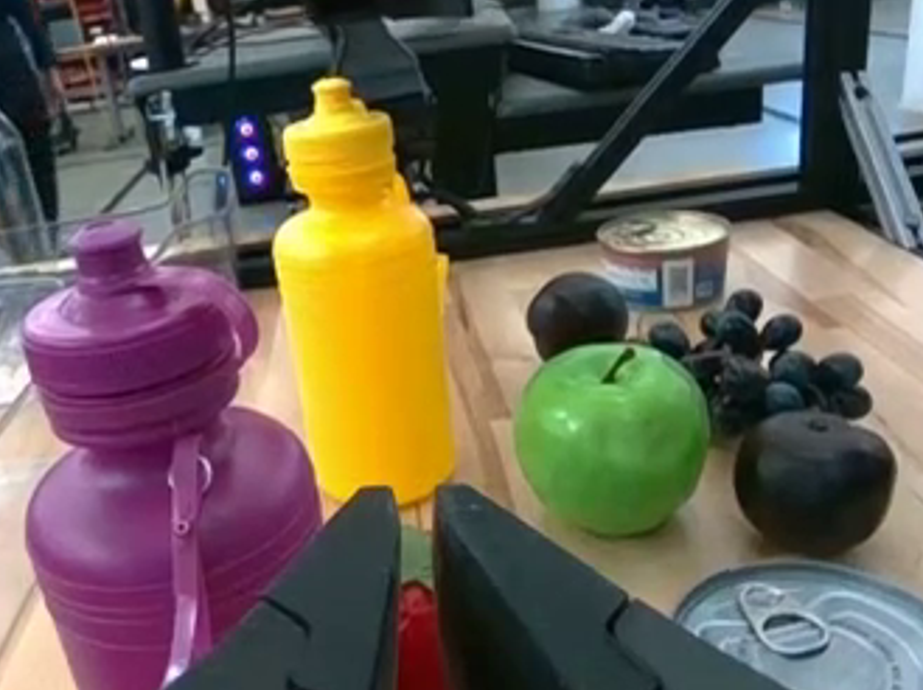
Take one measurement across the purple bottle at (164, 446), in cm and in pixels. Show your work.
True size ~ 5.6 cm
Opposite edges: (31, 495), (255, 413)
Apparent size = sqrt((255 - 31)**2 + (495 - 413)**2) = 239 px
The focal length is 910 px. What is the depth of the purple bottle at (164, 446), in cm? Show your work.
Depth = focal length * true size / apparent size = 910 * 5.6 / 239 = 21.3 cm
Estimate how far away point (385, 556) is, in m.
0.085
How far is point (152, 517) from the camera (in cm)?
19.6
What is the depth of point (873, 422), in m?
0.443
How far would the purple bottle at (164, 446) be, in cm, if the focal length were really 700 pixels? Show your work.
Depth = focal length * true size / apparent size = 700 * 5.6 / 239 = 16.4 cm
